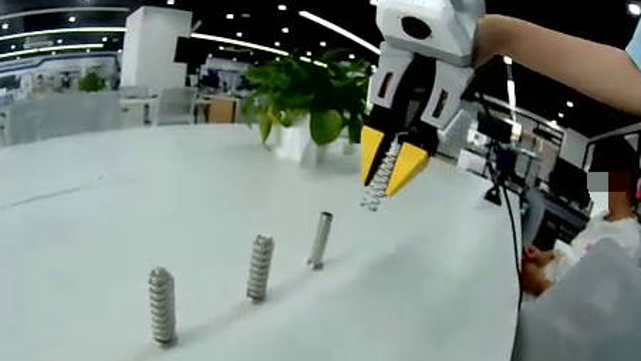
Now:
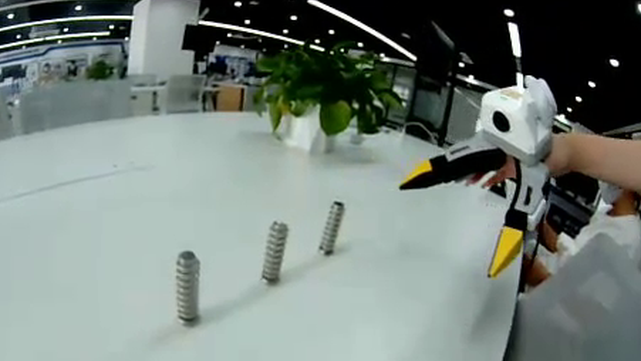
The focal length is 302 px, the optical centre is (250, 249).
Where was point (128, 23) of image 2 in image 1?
[121, 35]
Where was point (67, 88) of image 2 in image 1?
[59, 100]
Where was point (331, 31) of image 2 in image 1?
[323, 43]
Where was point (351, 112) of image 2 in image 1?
[342, 122]
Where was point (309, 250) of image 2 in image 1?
[296, 265]
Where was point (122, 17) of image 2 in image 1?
[116, 29]
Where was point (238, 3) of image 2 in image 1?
[230, 15]
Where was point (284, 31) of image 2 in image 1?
[276, 44]
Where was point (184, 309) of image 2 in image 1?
[159, 330]
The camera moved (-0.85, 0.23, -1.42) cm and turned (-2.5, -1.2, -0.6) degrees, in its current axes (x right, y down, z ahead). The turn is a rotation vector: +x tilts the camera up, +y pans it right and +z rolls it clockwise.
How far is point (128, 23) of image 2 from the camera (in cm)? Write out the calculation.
In image 1: (121, 35)
Lens distortion: too large to triangulate
Estimated depth ≈ 413.0 cm
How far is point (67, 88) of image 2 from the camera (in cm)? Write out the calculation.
In image 1: (59, 100)
Lens distortion: too large to triangulate
Estimated depth ≈ 79.3 cm
